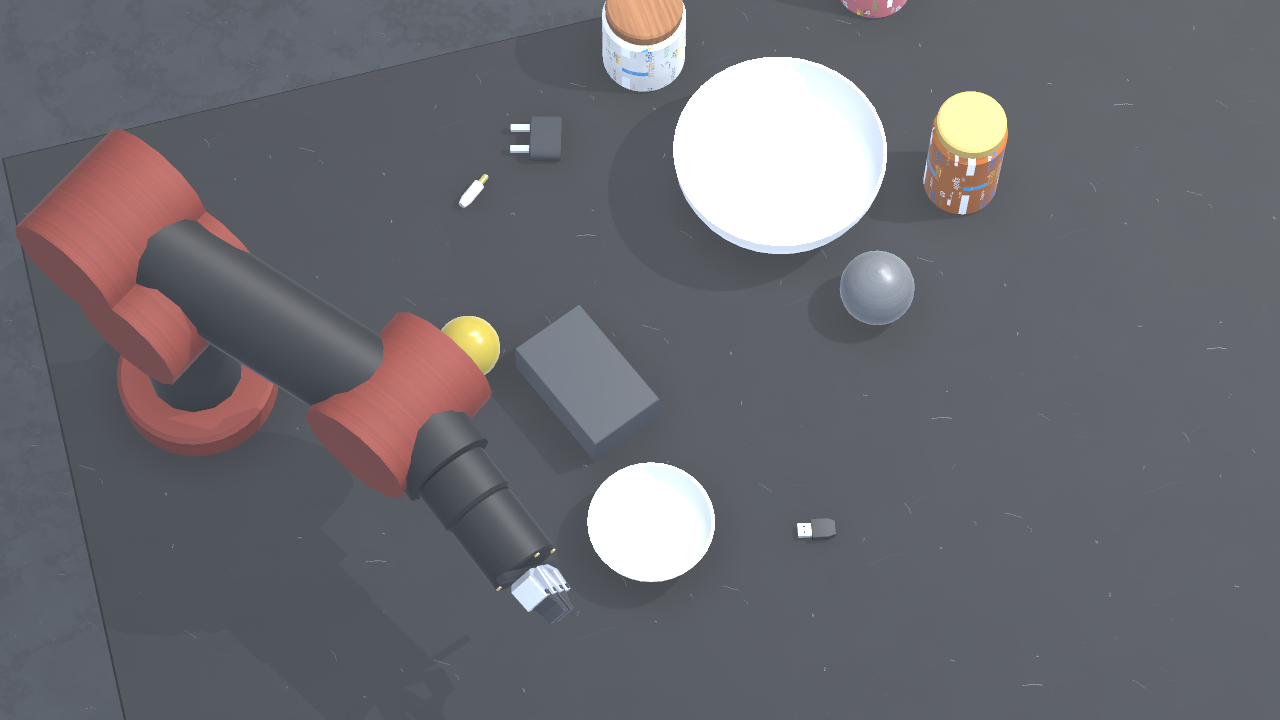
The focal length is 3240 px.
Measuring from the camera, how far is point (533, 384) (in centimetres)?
288.7

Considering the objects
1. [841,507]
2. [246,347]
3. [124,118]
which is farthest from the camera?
[124,118]

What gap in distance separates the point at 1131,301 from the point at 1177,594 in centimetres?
28.2

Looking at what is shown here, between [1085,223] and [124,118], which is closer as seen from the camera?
[1085,223]

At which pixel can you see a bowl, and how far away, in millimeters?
[651, 522], 2838 millimeters

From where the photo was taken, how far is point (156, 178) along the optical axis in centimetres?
265.0

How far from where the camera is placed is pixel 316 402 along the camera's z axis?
8.831ft

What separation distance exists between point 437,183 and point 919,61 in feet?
1.528

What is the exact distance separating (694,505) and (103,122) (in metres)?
1.273

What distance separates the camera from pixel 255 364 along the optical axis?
2685 millimetres

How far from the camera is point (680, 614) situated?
2.808 meters

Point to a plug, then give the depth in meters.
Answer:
(472,191), 2.965 meters

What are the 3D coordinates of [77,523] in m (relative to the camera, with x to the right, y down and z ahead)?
(-0.628, 0.182, 3.619)

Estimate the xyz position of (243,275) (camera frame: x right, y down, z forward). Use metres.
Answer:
(-0.326, -0.069, 2.667)

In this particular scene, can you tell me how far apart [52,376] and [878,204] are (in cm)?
76.4

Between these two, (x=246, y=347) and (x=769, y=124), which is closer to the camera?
(x=246, y=347)

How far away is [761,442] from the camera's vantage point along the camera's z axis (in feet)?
9.430

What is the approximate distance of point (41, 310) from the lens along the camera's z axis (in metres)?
2.926

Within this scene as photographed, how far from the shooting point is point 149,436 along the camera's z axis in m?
2.854
